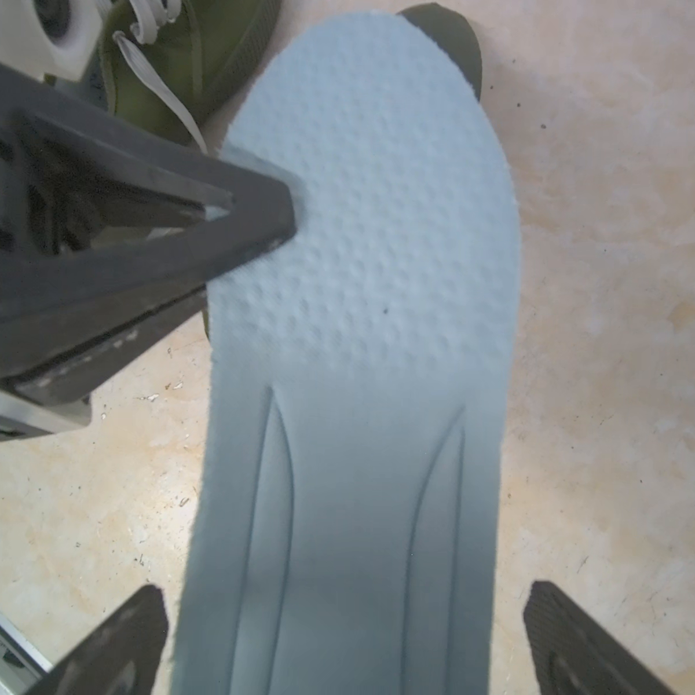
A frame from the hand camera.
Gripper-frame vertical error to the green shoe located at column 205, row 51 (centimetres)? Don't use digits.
fifteen centimetres up
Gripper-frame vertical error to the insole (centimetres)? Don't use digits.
four centimetres up
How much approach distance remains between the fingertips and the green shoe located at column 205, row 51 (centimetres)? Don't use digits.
twenty-six centimetres
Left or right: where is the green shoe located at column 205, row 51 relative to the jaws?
left
